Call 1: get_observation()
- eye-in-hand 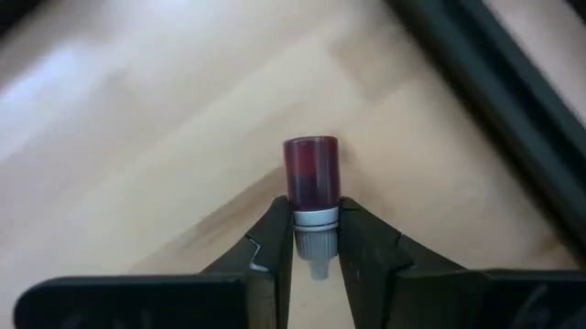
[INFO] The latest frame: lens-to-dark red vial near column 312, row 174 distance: 9.4cm
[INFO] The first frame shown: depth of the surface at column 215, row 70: 14.0cm
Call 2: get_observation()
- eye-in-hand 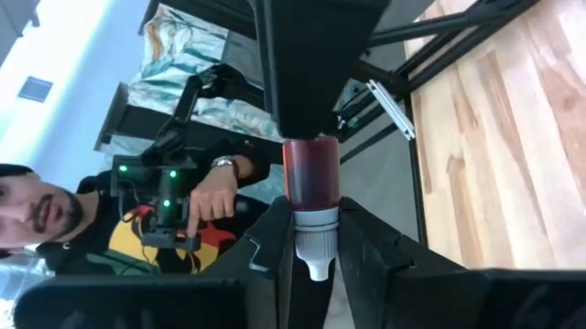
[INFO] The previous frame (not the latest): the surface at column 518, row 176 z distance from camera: 11.7cm
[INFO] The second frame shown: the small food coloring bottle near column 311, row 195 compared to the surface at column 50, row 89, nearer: The small food coloring bottle near column 311, row 195
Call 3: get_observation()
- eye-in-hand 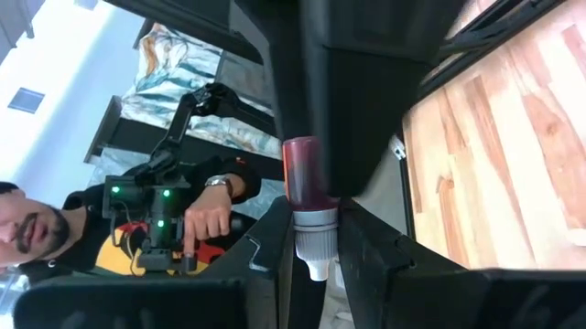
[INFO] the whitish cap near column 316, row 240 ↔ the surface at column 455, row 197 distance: 49.2cm
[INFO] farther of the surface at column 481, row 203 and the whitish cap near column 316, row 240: The surface at column 481, row 203
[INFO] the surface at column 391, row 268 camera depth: 6.2cm
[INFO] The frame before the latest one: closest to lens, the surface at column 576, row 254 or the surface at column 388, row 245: The surface at column 388, row 245
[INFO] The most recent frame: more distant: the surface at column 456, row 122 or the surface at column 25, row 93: The surface at column 25, row 93
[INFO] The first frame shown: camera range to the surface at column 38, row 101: 15.7cm
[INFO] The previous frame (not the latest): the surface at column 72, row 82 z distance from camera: 286.9cm
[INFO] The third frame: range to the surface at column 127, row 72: 306.9cm
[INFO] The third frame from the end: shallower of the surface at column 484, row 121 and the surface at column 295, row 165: The surface at column 295, row 165
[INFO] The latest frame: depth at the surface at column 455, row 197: 50.2cm
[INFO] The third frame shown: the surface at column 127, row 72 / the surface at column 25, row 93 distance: 89.2cm
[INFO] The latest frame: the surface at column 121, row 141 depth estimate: 227.6cm
